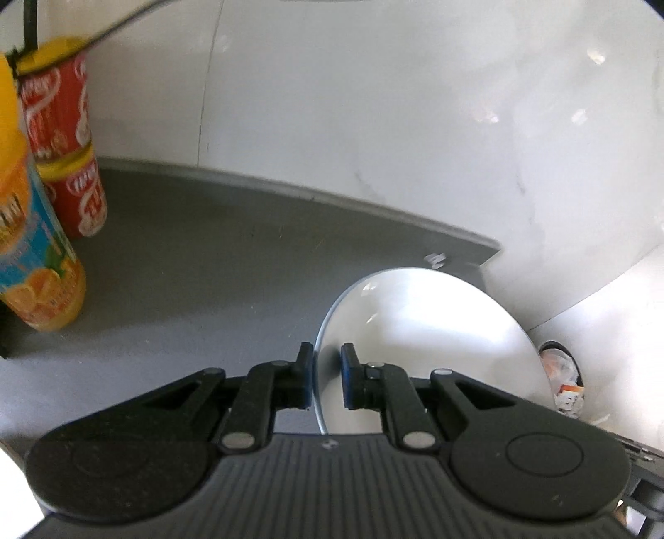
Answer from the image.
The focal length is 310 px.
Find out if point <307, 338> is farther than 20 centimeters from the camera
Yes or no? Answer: yes
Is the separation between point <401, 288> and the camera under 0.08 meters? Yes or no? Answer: no
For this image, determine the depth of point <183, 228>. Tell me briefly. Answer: Point <183, 228> has a depth from the camera of 29.9 centimeters.
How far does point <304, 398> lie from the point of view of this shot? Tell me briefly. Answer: The z-distance from the camera to point <304, 398> is 10.2 centimeters.
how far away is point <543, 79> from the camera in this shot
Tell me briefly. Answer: Point <543, 79> sits 19.2 centimeters from the camera.
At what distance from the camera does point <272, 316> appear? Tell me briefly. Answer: From the viewpoint of this photo, point <272, 316> is 28.8 centimeters away.
